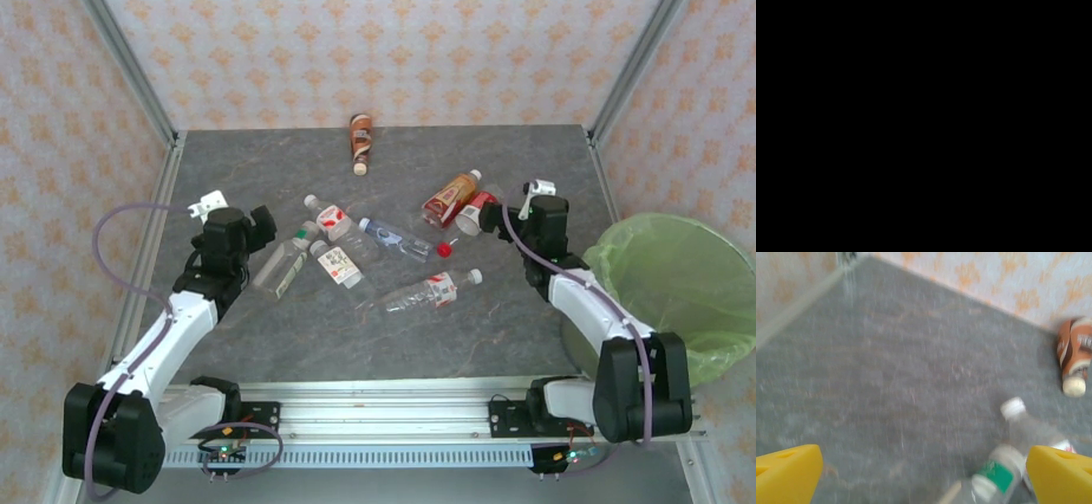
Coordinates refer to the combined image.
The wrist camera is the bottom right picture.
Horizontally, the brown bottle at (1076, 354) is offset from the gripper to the right.
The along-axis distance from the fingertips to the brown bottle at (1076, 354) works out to 11.4 inches.
